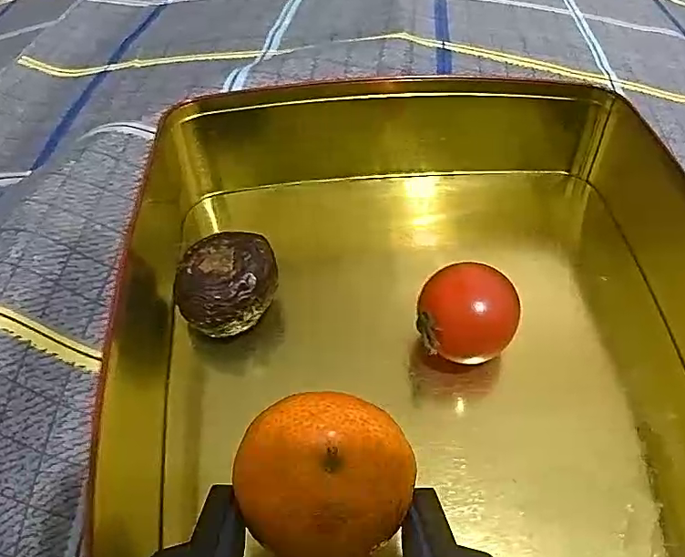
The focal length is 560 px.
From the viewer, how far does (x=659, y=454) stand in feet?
0.497

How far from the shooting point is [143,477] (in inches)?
5.13

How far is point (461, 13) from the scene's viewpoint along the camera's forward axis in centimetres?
35.0

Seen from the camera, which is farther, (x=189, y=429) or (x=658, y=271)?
(x=658, y=271)

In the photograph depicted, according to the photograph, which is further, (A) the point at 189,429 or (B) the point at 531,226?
(B) the point at 531,226

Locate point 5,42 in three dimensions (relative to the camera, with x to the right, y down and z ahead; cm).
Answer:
(-27.7, -21.0, 37.9)

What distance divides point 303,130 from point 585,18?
0.290 m

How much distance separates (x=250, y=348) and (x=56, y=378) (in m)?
0.065

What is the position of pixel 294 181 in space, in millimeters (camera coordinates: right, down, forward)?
(-19, -39, 223)

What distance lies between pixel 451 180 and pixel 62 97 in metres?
0.234

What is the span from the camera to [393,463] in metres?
0.103

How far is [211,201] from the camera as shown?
0.216 meters

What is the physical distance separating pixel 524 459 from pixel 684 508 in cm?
5.7

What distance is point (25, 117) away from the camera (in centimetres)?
28.0

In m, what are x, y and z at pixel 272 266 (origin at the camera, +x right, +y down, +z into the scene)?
(-0.022, -0.004, 0.176)

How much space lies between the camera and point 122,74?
0.308 metres

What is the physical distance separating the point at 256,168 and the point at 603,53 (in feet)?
0.844

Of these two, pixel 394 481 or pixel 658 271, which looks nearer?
pixel 394 481

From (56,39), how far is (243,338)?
30.3 centimetres

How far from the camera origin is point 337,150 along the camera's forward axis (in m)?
0.215

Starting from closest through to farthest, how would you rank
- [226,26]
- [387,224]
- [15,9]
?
[387,224], [226,26], [15,9]

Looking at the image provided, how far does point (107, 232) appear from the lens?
0.202 metres

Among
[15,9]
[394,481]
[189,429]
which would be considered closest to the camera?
[394,481]
